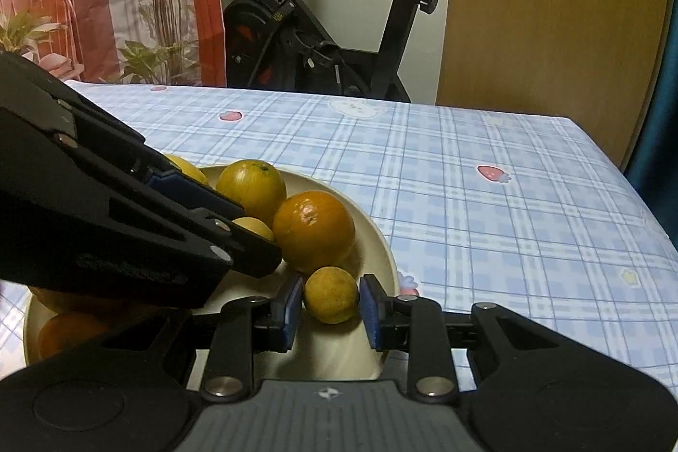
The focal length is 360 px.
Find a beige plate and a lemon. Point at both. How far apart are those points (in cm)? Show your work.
Beige plate: at (324, 351), depth ≈ 14.3 cm
Lemon: at (330, 290), depth ≈ 13.4 cm
Difference in the image plane ≈ 3.0 cm
Depth difference = 14.3 - 13.4 = 0.9 cm
Straight-line distance = √(difference in the image plane² + depth difference²) = √(3.0² + 0.9²) = 3.1 cm
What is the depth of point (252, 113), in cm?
37.6
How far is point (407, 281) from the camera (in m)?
0.190
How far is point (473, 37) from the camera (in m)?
0.439
